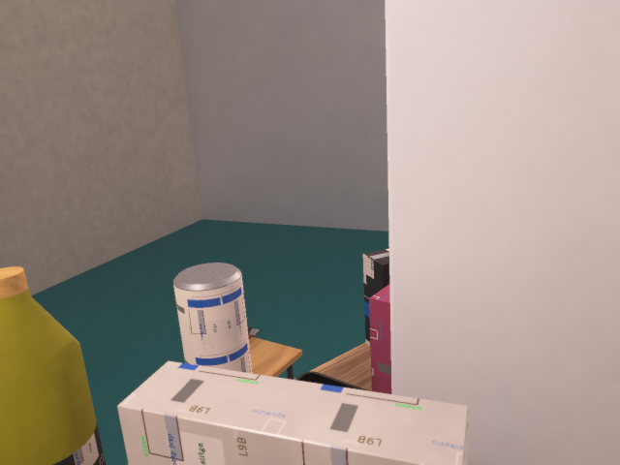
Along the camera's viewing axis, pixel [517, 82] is 34.1 cm out.
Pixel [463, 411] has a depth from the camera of 28.2 cm.
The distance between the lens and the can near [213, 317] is 47.7 cm.
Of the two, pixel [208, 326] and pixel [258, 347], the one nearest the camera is pixel [208, 326].
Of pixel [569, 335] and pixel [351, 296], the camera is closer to pixel [569, 335].
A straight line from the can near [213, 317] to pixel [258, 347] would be 13.7 cm long.
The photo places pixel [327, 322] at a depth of 262.7 cm.
